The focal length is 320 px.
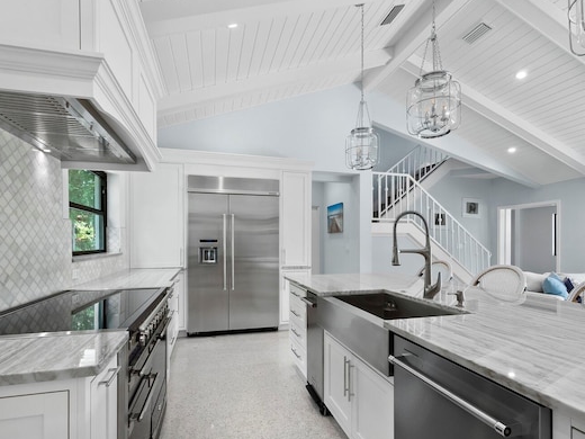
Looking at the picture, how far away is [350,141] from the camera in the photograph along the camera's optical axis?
12.0 feet

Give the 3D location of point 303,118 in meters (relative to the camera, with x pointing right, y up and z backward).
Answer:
(0.18, 1.63, -5.35)

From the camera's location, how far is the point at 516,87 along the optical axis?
463cm

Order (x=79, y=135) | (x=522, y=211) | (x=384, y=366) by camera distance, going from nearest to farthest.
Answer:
1. (x=384, y=366)
2. (x=79, y=135)
3. (x=522, y=211)

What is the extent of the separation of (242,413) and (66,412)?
1.63 metres

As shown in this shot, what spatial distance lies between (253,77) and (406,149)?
5.92 m

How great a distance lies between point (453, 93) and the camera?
2494 mm

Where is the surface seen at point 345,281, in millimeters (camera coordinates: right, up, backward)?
(441, -517, -2613)

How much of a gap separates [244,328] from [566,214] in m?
6.58

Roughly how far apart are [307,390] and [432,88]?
2482mm

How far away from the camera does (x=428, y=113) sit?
8.55ft

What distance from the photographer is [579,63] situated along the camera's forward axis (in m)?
3.97

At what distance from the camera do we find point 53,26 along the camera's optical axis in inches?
41.3

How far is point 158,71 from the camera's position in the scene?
2.39m

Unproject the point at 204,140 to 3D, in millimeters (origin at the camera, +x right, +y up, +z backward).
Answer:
(-1304, 1163, -4873)

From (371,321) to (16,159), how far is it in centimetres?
189

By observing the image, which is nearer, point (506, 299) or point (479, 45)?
point (506, 299)

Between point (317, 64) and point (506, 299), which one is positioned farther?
point (317, 64)

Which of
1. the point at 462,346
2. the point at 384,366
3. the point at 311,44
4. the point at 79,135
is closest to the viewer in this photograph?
the point at 462,346

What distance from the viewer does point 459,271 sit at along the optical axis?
21.0 feet

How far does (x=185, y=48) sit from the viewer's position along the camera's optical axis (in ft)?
9.67

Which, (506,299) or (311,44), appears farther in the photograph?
(311,44)

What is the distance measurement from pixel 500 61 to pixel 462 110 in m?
1.40
